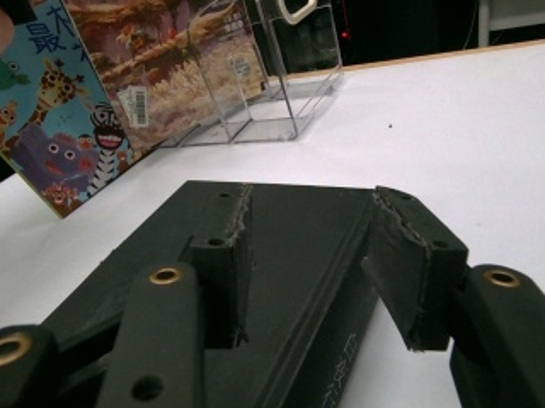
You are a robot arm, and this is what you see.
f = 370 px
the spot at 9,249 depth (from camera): 36 centimetres
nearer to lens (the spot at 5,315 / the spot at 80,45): The spot at 5,315
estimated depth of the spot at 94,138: 40 centimetres
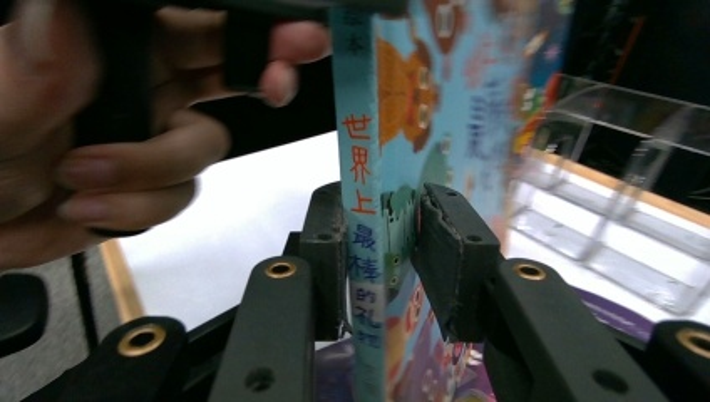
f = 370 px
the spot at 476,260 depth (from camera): 8 centimetres
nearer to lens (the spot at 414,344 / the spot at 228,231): The spot at 414,344
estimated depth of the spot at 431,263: 9 centimetres
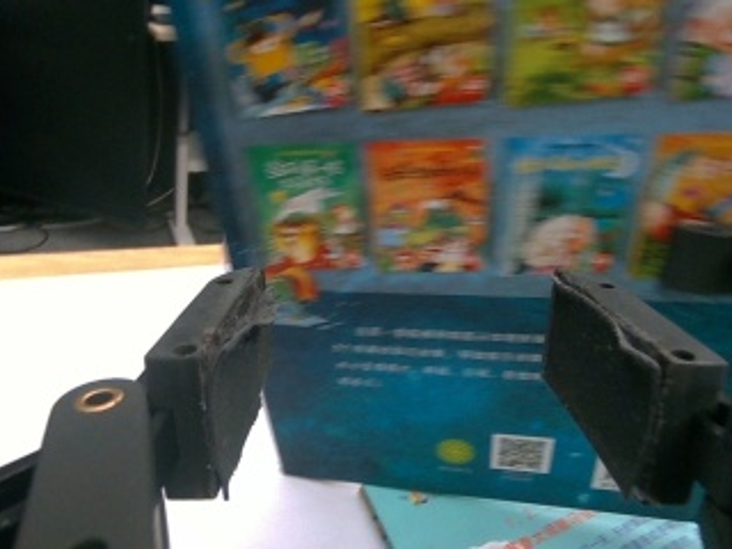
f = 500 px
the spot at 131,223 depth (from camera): 166 centimetres
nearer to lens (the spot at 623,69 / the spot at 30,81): The spot at 623,69
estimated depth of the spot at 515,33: 15 centimetres
